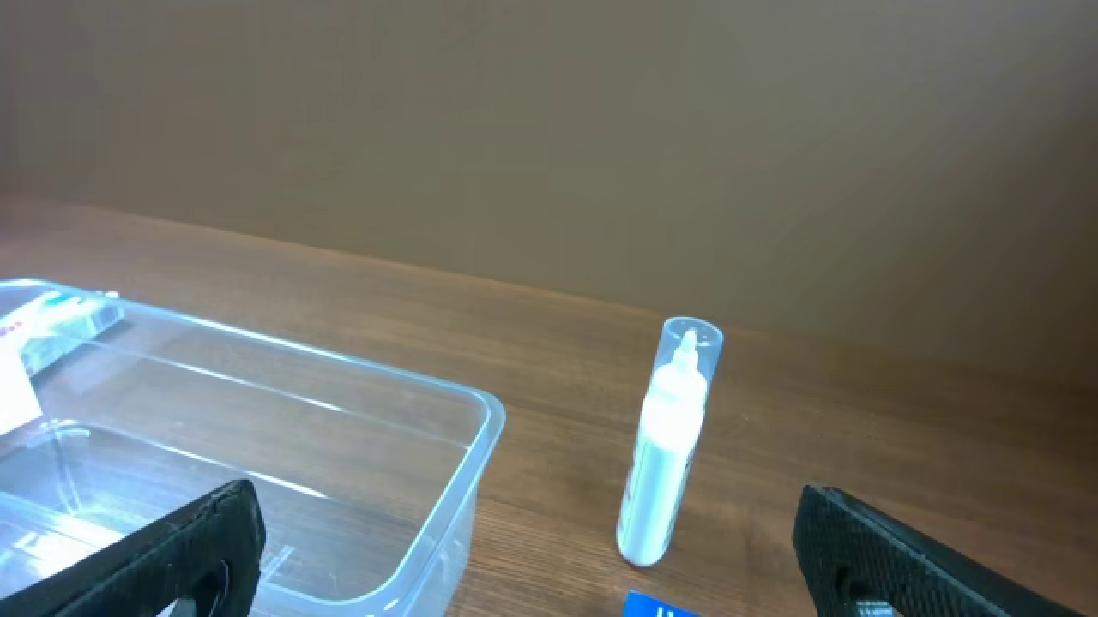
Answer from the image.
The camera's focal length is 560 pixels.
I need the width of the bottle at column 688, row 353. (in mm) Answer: 27 millimetres.
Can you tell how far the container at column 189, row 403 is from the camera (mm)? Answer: 390 millimetres.
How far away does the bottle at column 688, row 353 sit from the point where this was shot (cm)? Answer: 26.9 centimetres.
